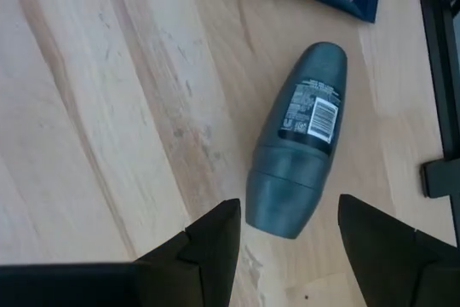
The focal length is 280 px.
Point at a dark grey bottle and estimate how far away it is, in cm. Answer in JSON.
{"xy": [295, 150], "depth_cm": 14.3}
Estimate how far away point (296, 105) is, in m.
0.147
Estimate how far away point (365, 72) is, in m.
0.179
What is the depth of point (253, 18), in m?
0.166
